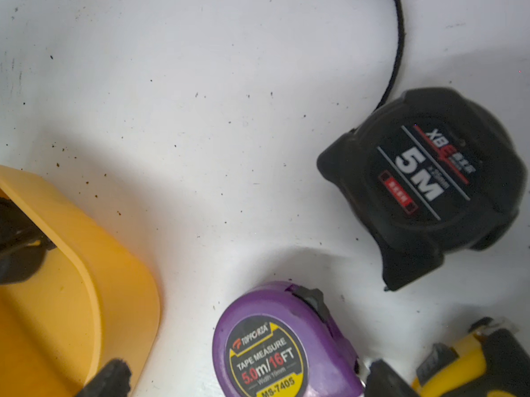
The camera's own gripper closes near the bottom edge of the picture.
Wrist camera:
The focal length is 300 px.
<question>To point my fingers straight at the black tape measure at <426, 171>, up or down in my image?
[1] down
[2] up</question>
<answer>[2] up</answer>
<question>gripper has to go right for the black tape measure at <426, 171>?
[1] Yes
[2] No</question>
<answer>[1] Yes</answer>
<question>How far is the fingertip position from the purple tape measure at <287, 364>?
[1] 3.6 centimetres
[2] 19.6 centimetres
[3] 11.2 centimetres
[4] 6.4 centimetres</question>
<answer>[4] 6.4 centimetres</answer>
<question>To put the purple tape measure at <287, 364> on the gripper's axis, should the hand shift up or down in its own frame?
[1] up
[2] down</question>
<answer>[2] down</answer>
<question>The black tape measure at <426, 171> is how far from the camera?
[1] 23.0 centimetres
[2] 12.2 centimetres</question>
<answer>[2] 12.2 centimetres</answer>
